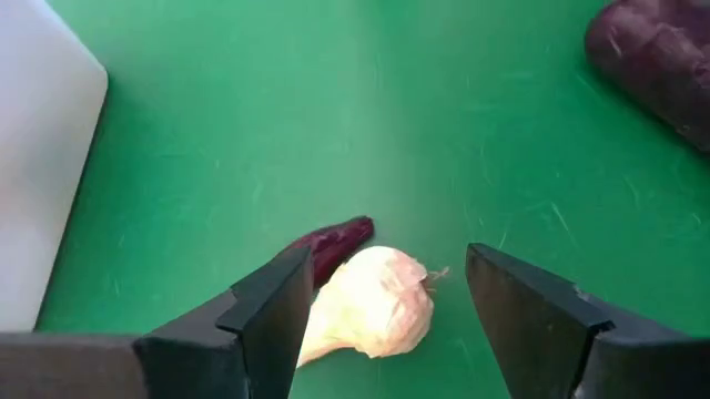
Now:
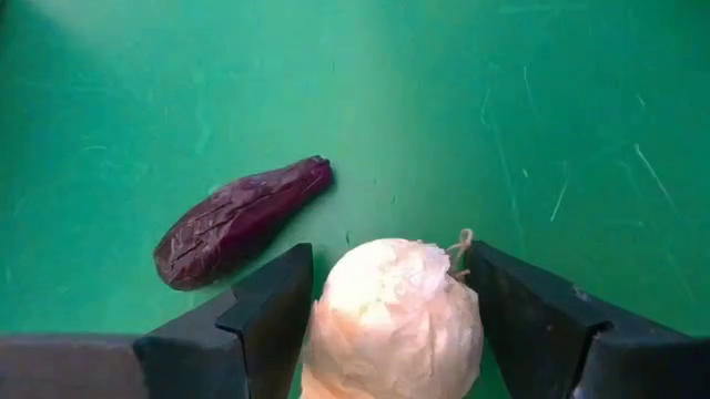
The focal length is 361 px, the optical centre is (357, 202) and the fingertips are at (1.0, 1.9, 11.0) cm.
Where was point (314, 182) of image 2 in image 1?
[360, 233]
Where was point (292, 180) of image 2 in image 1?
[348, 232]
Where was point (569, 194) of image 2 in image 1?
[509, 236]
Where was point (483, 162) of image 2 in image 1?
[455, 215]
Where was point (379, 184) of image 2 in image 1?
[399, 233]
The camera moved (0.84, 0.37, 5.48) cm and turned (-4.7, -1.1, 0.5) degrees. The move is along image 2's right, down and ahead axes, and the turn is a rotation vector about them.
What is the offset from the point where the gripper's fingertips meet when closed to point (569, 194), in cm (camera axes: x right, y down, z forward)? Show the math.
In image 1: (509, 236)
Lens distortion: small
Corrected for the turn = (509, 236) rotated by (4.7, 1.1, -0.5) degrees = (517, 205)
Shift in x = 517 - 569 = -52 px
Pixels from centre = 517 - 357 = 160 px
Depth = (focal length * move right - pixels from centre * move ahead) / shift = (361 * 0.84 - 160 * 5.48) / (-52) = (303.24 - 876.8) / (-52) = -573.56 / (-52) = 11.0 cm
Right of the camera = (x - centre x) * depth / focal length = (569 - 357) * 11.0 / 361 = 6.5 cm
Down from the camera = (y - centre y) * depth / focal length = (194 - 202) * 11.0 / 361 = -0.2 cm
Offset = (right, down, depth) - fingertips = (6.5, -0.2, 11.0) - (1.0, 1.9, 11.0) = (5.5, -2.1, 0.0) cm
Is that point where the fingertips would close? no
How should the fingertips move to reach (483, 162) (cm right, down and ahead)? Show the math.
In image 1: (455, 215)
Lens distortion: small
Corrected for the turn = (455, 215) rotated by (4.7, 1.1, -0.5) degrees = (463, 184)
Shift in y = 184 - 162 = 22 px
Pixels from centre = 184 - 202 = -18 px
Depth = (focal length * move down - pixels from centre * move ahead) / shift = (361 * 0.37 - (-18) * 5.48) / 22 = (133.57 - (-98.64)) / 22 = 232.21 / 22 = 10.6 cm
Right of the camera = (x - centre x) * depth / focal length = (483 - 357) * 10.6 / 361 = 3.7 cm
Down from the camera = (y - centre y) * depth / focal length = (162 - 202) * 10.6 / 361 = -1.2 cm
Offset = (right, down, depth) - fingertips = (3.7, -1.2, 10.6) - (1.0, 1.9, 11.0) = (2.7, -3.1, -0.4) cm
Is that point where the fingertips would close? no
